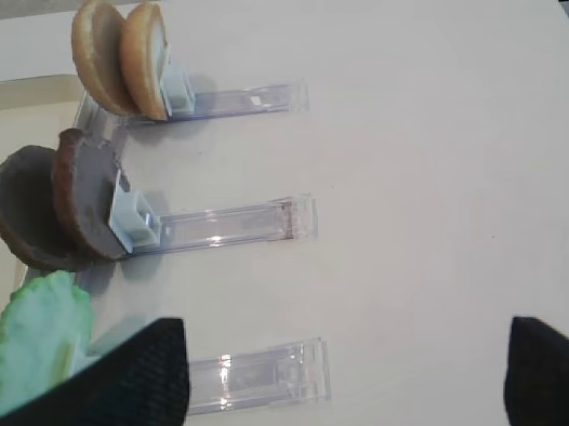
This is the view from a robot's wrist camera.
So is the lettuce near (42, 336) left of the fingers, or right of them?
left
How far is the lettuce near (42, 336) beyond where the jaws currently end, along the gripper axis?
13.4 centimeters
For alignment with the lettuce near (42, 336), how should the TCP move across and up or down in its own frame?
15.6 centimeters to the left, 7.8 centimeters down
